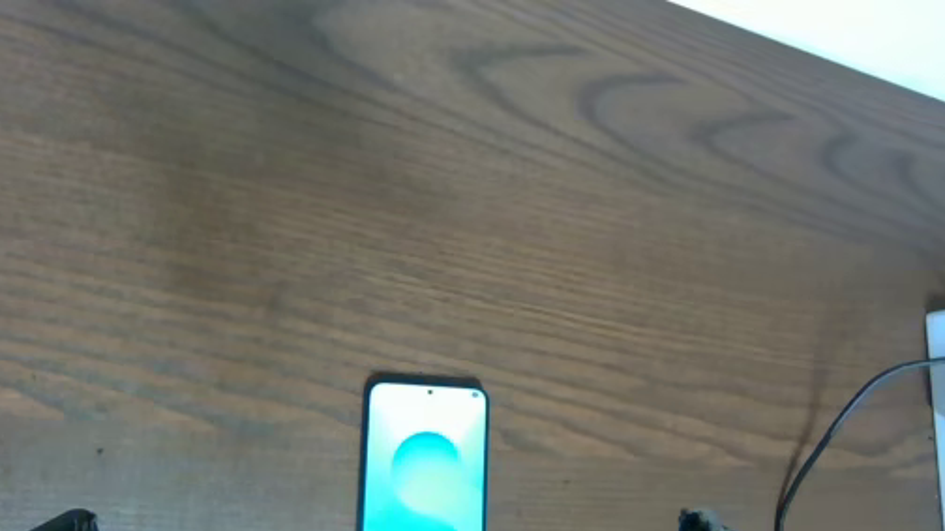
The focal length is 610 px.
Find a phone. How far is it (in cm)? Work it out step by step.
Pixel: (424, 428)
Endpoints: (358, 522), (484, 528)
Size in the image = √((484 − 358)² + (528 − 522)²) = 126 px
Physical size ≈ 7.4 cm
Depth = focal length × physical size / size in the image = 610 × 7.4 / 126 = 35.8 cm
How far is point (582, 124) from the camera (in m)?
0.42
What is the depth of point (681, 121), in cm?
45.5
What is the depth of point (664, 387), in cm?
41.8
